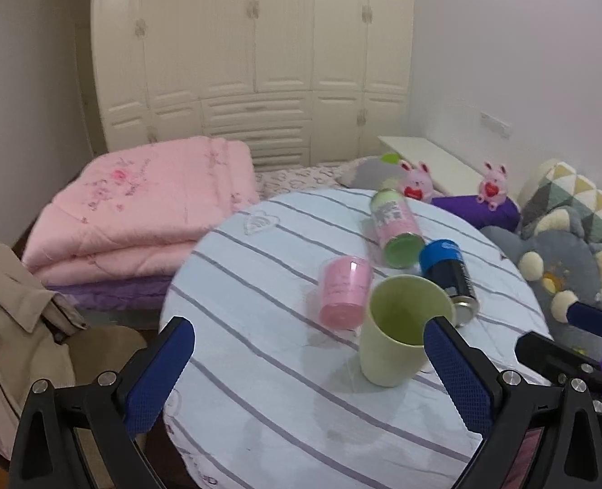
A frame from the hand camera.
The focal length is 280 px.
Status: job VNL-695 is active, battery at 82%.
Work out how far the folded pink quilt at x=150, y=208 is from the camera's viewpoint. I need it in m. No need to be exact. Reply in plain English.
Roughly 0.83 m.
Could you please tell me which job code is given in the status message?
VNL-695
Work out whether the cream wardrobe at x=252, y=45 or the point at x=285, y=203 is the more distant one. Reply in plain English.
Probably the cream wardrobe at x=252, y=45.
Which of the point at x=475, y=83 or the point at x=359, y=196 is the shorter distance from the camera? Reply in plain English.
The point at x=359, y=196, I think.
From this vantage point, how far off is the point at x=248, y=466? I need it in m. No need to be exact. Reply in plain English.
That's 0.19 m.
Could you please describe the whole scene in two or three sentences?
A round table with a white striped cover stands in a bedroom, holding a few cups and drink containers, with black gripper fingers visible at the bottom edge. Behind it are folded pink bedding and a tall cream wardrobe. Soft toys and cushions sit along the right side.
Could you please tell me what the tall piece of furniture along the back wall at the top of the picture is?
It is a cream wardrobe with several doors and drawers.
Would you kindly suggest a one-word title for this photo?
Bedroom
